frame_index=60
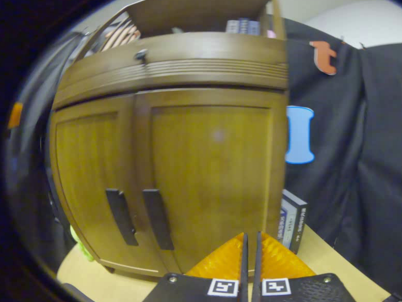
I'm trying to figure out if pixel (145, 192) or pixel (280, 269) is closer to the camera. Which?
Pixel (280, 269).
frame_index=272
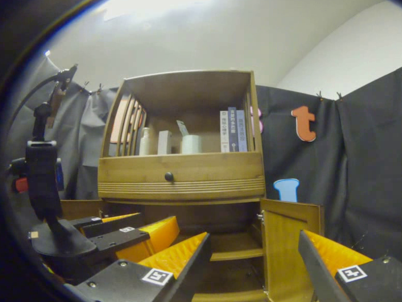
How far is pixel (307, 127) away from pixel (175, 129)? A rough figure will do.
850 mm.
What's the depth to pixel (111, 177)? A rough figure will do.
496 mm.
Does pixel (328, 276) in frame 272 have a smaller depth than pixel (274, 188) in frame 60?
Yes.
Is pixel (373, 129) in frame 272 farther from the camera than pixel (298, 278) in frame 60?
Yes.
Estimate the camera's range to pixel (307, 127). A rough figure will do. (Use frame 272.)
944 mm.
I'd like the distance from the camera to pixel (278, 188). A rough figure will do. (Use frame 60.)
263 mm.
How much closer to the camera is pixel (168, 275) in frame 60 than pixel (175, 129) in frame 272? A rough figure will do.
793 mm.
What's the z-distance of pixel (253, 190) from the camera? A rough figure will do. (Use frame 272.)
447 mm.
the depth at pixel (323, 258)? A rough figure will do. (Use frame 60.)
309 mm.
